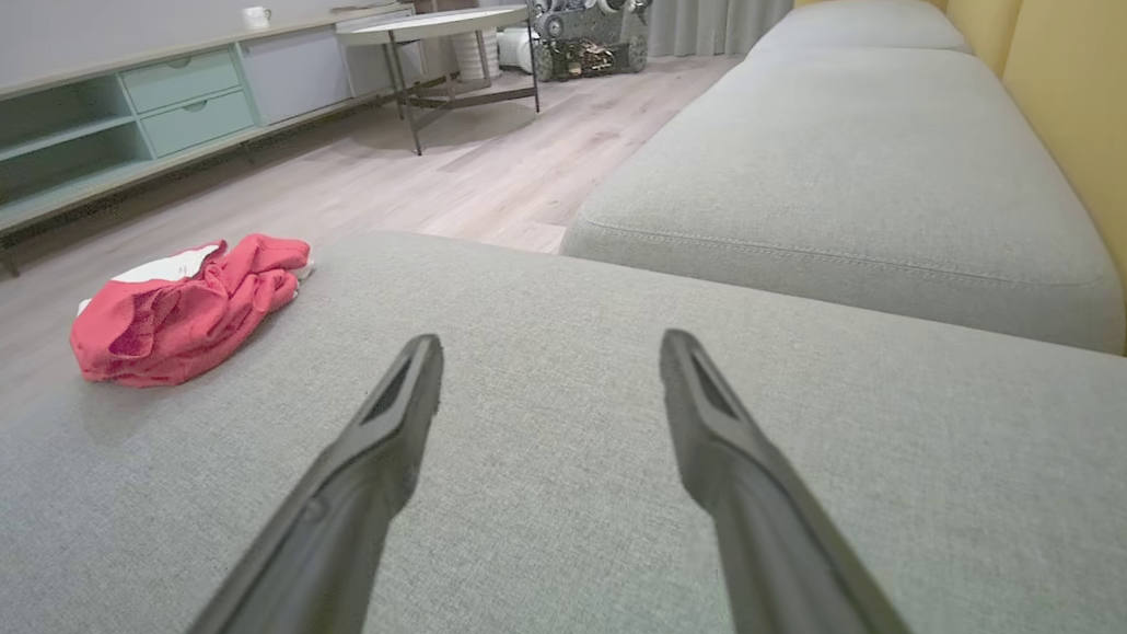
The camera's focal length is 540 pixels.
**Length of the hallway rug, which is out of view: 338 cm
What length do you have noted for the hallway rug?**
338 cm

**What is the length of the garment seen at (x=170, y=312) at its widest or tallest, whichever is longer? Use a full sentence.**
Lengthwise, the garment seen at (x=170, y=312) comes in at around 0.202 m.

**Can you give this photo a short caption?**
Gripper over a grey sofa in a living room

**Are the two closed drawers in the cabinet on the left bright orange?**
No, those drawers are a pale green colour.

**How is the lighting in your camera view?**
The room is evenly and fairly brightly lit, with only soft shadows.

